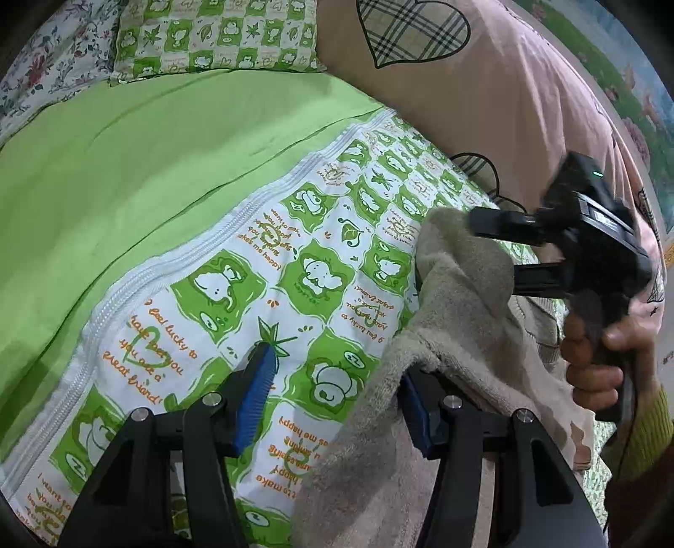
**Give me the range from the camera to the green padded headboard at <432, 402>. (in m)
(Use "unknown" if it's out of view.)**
unknown

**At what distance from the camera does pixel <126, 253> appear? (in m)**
0.092 meters or so.

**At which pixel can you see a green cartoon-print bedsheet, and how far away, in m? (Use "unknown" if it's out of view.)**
<303, 270>, 0.148 meters

